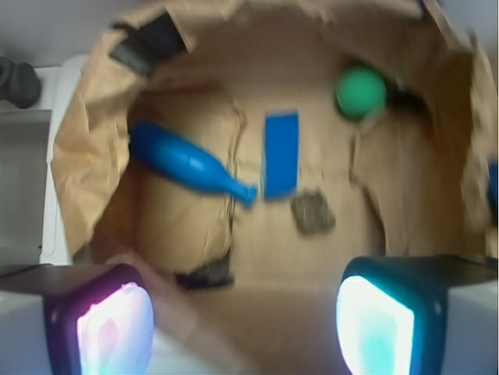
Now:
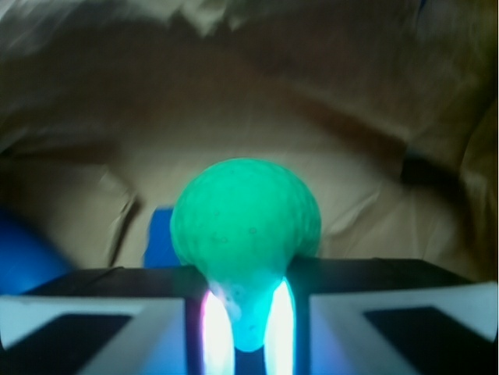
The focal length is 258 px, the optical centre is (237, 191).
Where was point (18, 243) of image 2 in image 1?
[185, 140]
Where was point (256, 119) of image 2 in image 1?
[313, 66]
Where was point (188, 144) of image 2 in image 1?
[271, 82]
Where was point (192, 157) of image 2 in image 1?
[273, 90]
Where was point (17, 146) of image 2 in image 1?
[156, 84]
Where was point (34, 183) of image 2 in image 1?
[171, 109]
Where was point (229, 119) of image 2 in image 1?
[298, 66]
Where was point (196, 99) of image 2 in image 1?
[283, 53]
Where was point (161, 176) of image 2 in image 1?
[256, 102]
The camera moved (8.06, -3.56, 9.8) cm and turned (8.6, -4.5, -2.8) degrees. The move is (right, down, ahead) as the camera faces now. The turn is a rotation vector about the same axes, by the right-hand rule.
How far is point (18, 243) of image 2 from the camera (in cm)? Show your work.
Match in image 1: (185, 140)
Lens distortion: too large to triangulate
Depth by eye ~ 11.4 cm
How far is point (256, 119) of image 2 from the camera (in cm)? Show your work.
Match in image 1: (313, 66)
Lens distortion: small
With the camera's turn undone = (313, 66) rotated by (-8.6, 4.5, 2.8) degrees = (335, 112)
Parallax in x = 335 - 256 = 79 px
Pixels from centre = 335 - 237 = 98 px
Depth = (focal length * move right - pixels from centre * move ahead) / parallax = (258 * 8.06 - 98 * 9.8) / 79 = (2079.48 - 960.4) / 79 = 1119.08 / 79 = 14.2 cm
